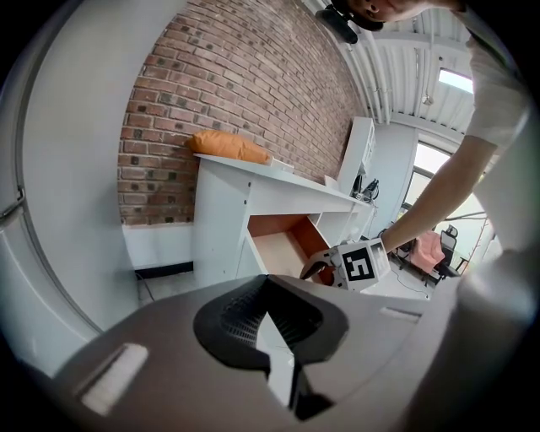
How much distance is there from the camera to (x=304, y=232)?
47.8 centimetres

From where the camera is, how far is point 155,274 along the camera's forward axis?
60.3 centimetres

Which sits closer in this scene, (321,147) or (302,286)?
(302,286)

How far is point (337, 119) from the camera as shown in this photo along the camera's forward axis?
1.23m

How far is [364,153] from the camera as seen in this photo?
1.39m

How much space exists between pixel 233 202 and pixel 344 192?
1806mm

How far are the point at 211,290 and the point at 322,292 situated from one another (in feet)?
0.25

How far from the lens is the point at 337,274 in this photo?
238mm

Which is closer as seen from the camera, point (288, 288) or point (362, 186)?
point (288, 288)

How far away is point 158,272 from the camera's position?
0.61 metres

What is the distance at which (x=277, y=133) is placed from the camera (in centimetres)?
81.5

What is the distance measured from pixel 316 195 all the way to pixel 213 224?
313 millimetres

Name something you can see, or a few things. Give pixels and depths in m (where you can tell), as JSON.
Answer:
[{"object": "orange cushion", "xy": [229, 148], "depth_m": 0.504}, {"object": "brick wall", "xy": [228, 93]}, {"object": "white desk", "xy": [222, 211], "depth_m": 0.308}]

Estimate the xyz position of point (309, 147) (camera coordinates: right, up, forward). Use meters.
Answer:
(0.390, 0.646, 1.104)

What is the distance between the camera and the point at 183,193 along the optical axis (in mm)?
596

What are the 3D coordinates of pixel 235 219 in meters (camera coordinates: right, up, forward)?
(-0.065, -0.010, 0.252)

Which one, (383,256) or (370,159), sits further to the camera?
(370,159)

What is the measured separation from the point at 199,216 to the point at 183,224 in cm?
23.0
